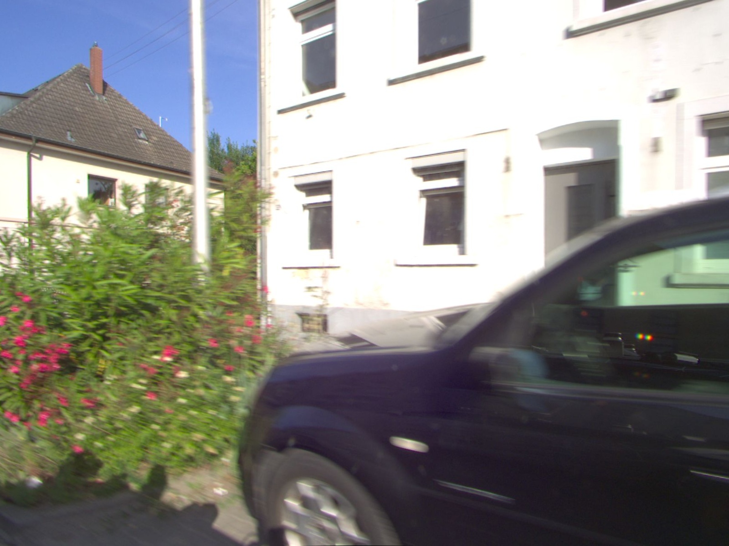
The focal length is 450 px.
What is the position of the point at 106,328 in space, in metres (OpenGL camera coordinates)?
(-2.48, -0.51, -4.24)

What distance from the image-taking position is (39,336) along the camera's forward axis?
10.6ft

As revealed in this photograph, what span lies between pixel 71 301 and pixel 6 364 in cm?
73

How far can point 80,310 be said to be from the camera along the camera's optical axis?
3.43m

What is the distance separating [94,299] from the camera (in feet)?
11.0

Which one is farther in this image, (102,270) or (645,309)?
(102,270)

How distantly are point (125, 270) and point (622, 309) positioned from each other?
3847mm

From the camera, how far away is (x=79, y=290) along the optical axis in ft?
11.2

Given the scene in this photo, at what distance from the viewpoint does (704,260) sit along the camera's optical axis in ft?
4.44

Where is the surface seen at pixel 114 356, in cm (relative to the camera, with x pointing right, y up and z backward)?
(-199, -64, -350)

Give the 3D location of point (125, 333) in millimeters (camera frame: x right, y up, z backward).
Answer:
(-2038, -497, -3761)

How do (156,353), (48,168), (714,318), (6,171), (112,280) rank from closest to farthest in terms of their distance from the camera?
(714,318), (112,280), (156,353), (6,171), (48,168)

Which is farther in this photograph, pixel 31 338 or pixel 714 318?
pixel 31 338

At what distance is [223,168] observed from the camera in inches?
173

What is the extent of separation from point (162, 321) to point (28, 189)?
18692mm

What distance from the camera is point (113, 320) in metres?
3.61

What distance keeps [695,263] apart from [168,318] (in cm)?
361

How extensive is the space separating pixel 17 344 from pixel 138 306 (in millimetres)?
849

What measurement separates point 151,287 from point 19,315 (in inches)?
39.8

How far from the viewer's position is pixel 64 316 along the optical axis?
13.2ft

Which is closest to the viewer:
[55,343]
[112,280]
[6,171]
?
[55,343]

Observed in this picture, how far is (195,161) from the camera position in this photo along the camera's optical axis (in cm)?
407

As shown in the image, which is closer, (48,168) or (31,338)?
(31,338)
